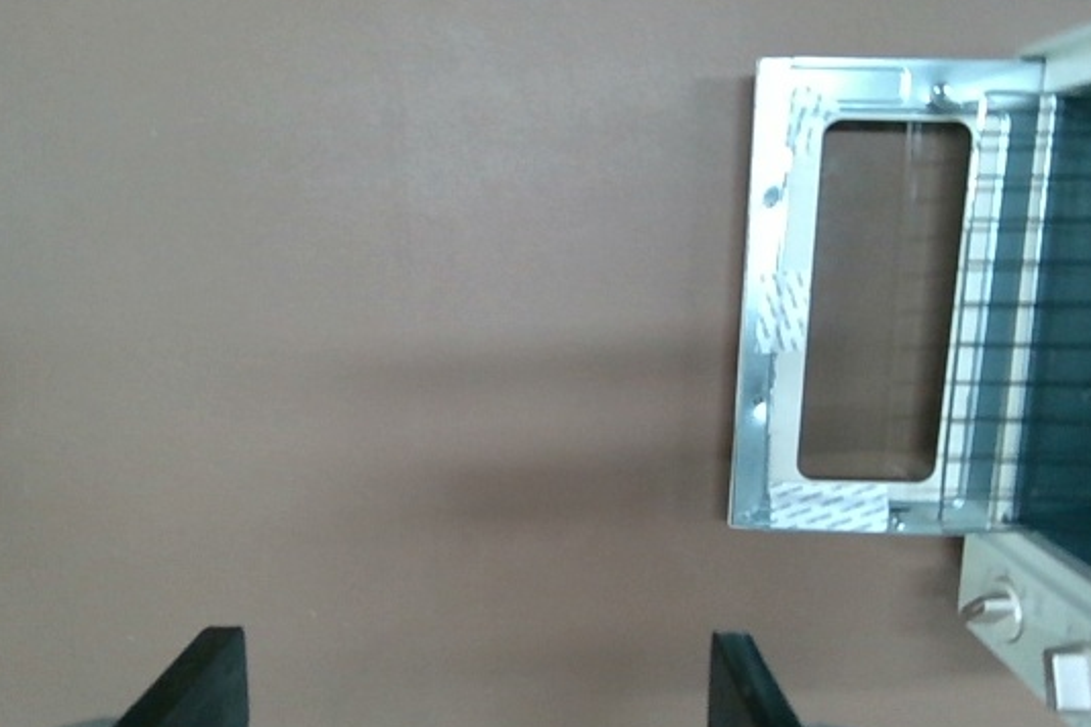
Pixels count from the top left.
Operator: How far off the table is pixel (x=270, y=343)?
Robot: 0.0 cm.
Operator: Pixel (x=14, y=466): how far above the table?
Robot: 0.0 cm.
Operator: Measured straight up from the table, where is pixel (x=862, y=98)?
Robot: 4.2 cm.
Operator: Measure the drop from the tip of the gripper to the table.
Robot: 37.3 cm.
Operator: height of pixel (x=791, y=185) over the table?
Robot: 3.9 cm.
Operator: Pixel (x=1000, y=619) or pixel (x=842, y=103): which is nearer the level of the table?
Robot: Pixel (x=842, y=103).
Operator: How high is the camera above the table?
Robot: 51.7 cm.
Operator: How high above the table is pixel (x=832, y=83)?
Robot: 4.1 cm.
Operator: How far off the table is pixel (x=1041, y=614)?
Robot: 11.1 cm.
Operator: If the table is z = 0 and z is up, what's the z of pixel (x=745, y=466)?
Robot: 3.6 cm.
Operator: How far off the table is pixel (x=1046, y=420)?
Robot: 4.7 cm.
